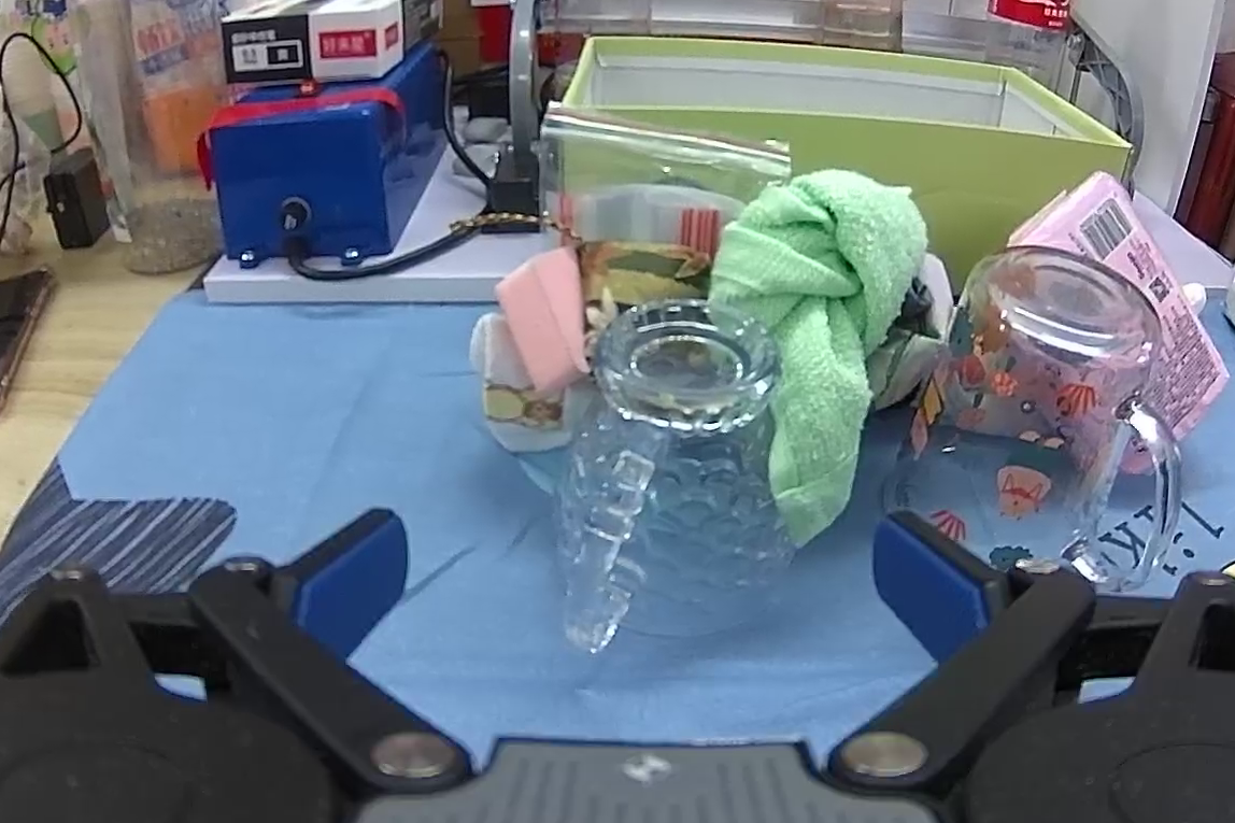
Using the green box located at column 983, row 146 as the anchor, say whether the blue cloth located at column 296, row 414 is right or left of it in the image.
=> left
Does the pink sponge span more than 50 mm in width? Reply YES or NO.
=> NO.
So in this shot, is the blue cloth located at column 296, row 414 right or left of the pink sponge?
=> left
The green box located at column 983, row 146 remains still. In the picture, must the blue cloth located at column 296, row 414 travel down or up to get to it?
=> up
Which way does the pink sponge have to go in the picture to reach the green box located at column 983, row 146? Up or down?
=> up
